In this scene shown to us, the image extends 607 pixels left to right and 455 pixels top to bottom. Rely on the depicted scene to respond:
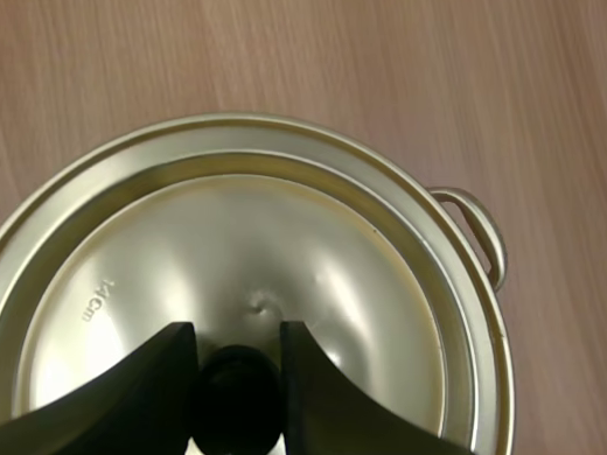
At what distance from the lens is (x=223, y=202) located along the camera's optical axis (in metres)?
0.151

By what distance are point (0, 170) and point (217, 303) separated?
0.151 m

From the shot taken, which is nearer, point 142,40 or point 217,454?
point 217,454

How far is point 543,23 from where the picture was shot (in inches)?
12.45

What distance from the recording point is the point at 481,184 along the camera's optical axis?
0.287 m

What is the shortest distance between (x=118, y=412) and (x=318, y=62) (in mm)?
238

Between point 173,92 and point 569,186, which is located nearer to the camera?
point 173,92

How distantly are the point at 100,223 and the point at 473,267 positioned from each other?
0.123 metres

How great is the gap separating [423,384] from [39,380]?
0.123 meters

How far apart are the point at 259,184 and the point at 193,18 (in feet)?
0.496

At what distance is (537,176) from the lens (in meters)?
0.298

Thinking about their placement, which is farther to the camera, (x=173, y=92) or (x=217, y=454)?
(x=173, y=92)

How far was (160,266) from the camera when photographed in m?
0.146

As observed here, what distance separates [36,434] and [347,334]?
104 millimetres

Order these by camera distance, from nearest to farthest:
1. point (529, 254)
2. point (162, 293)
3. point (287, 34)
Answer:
point (162, 293), point (287, 34), point (529, 254)

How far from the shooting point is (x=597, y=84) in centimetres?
32.1

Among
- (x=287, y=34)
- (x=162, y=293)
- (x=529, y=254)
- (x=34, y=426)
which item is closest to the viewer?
(x=34, y=426)

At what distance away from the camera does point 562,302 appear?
0.955ft

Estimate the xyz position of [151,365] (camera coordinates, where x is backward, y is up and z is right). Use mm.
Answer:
(-92, -28, -31)

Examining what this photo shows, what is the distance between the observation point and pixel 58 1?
23.4 cm

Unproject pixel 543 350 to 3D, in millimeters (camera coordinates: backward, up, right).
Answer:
(-283, -76, 147)

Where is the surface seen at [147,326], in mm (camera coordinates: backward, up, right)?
(-143, -31, -50)

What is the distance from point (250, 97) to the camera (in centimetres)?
25.6
